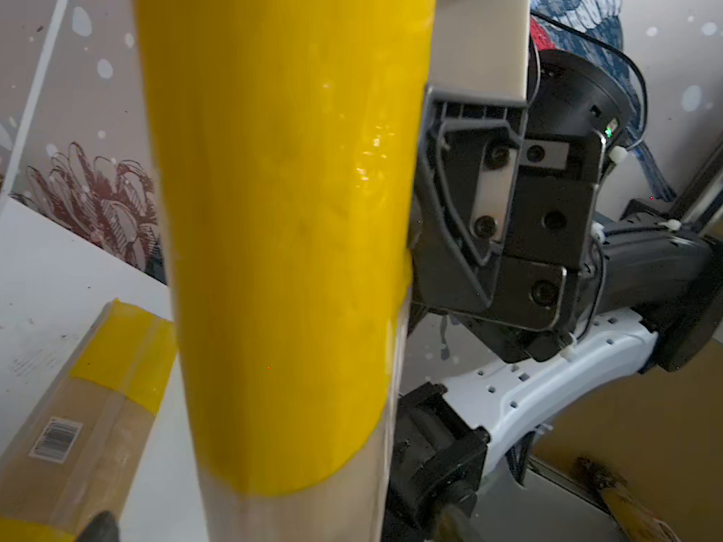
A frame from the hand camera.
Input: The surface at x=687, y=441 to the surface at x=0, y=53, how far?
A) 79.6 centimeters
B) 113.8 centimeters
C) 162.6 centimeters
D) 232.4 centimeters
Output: B) 113.8 centimeters
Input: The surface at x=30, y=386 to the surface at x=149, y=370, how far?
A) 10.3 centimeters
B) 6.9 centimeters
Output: A) 10.3 centimeters
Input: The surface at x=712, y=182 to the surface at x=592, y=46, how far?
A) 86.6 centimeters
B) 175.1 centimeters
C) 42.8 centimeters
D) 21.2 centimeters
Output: D) 21.2 centimeters
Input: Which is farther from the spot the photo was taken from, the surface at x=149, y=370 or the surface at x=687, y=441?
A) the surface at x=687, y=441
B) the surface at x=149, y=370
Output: A) the surface at x=687, y=441
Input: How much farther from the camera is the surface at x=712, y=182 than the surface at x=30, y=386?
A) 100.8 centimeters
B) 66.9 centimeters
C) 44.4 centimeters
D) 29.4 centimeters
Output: D) 29.4 centimeters
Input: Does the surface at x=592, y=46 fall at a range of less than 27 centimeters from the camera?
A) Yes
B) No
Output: B) No
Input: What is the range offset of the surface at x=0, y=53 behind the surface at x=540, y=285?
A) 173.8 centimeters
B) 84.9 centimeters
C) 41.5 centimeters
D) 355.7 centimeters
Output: C) 41.5 centimeters
